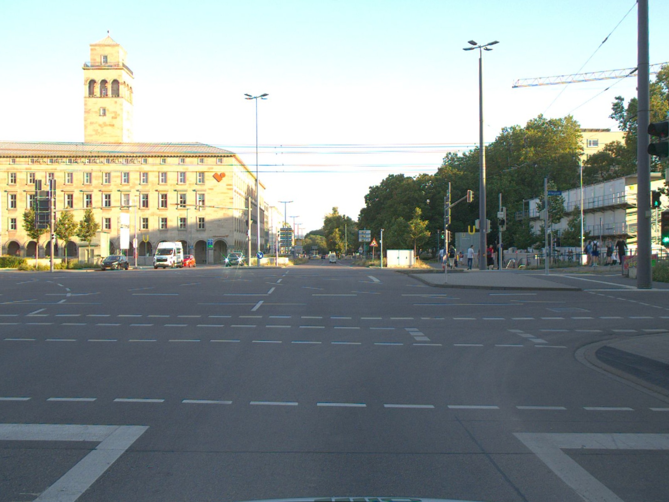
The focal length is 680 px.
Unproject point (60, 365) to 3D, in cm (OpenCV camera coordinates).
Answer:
(-376, 150, 927)

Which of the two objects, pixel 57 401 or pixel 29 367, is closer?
pixel 57 401

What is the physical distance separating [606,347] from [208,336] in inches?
278

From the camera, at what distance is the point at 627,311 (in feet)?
56.1

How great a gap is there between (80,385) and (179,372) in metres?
1.32

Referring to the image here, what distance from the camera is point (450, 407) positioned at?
279 inches

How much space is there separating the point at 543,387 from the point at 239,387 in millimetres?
3684

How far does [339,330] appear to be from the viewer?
13546mm

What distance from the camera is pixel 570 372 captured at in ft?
30.5

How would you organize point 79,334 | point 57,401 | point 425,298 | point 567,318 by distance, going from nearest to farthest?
point 57,401 → point 79,334 → point 567,318 → point 425,298

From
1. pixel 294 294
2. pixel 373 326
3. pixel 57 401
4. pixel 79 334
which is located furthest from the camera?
pixel 294 294

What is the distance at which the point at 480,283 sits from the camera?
25.8 metres

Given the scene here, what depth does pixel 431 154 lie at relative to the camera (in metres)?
38.6

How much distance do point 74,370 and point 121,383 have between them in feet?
4.57

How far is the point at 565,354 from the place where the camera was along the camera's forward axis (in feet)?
35.4

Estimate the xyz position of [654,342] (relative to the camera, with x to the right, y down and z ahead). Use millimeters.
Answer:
(5762, 1570, 12195)

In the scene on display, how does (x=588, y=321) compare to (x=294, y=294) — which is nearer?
(x=588, y=321)

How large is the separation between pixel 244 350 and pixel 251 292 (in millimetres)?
13760

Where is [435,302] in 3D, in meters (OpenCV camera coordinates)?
(2.97, 1.44, 19.80)

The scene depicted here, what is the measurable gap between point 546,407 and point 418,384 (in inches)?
64.1

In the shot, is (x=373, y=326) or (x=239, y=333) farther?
(x=373, y=326)

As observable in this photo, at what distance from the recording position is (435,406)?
7171mm

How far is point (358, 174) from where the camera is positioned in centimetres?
3841
